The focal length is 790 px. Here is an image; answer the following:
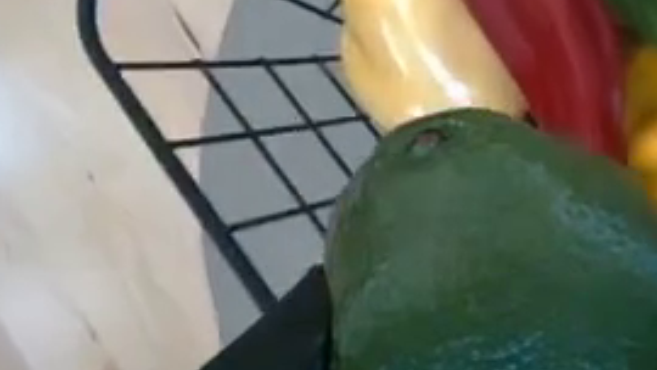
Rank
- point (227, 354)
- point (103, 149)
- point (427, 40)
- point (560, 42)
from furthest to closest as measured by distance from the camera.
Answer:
point (103, 149)
point (427, 40)
point (560, 42)
point (227, 354)

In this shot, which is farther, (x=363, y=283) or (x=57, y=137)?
(x=57, y=137)

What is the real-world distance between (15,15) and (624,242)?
398mm

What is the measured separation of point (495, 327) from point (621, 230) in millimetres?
18

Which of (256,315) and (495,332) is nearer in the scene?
(495,332)

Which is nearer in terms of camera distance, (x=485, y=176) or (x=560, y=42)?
(x=485, y=176)

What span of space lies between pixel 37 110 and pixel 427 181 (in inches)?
14.13

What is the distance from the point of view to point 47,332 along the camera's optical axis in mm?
410

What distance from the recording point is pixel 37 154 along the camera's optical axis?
0.41 metres

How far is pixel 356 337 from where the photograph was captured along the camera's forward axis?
0.270 ft

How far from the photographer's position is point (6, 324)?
0.42 meters

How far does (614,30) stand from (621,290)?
0.15m

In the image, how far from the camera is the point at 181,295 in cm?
36.6

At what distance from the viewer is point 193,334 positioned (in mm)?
363

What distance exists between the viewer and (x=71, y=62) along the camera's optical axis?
15.71 inches

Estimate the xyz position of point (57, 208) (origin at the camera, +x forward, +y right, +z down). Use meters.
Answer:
(0.405, -0.130, 0.011)

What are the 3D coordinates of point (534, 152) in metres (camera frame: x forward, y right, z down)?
(0.089, 0.024, -0.004)

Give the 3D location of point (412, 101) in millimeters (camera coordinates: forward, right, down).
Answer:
(247, 27, -26)

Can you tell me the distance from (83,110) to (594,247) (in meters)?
0.35

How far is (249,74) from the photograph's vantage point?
1.128 feet

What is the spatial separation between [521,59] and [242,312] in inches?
7.31

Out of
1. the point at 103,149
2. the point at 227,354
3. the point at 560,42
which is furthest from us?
the point at 103,149

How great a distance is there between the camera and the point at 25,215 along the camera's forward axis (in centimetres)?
41.6
